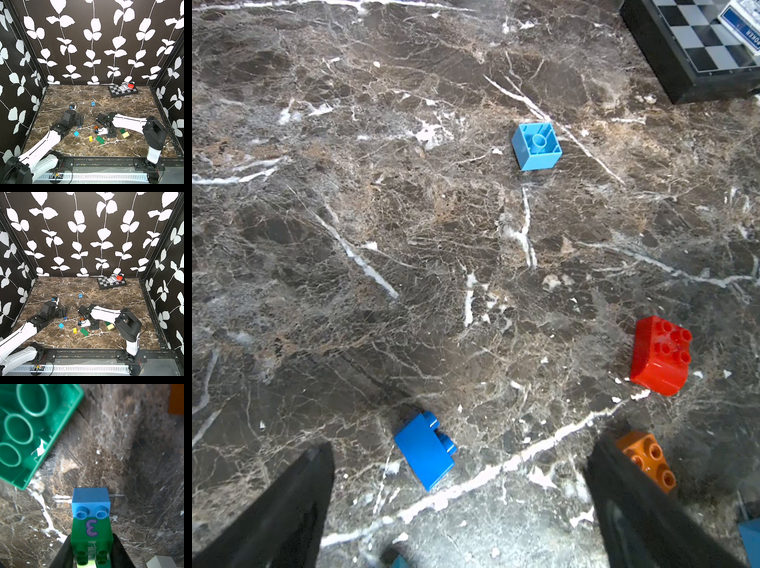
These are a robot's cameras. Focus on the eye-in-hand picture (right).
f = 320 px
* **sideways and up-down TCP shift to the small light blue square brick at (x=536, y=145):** right by 6.9 cm, up by 5.8 cm
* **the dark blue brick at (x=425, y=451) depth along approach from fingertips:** 5.2 cm
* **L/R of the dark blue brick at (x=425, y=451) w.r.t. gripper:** left
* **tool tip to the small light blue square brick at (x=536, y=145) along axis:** 22.7 cm
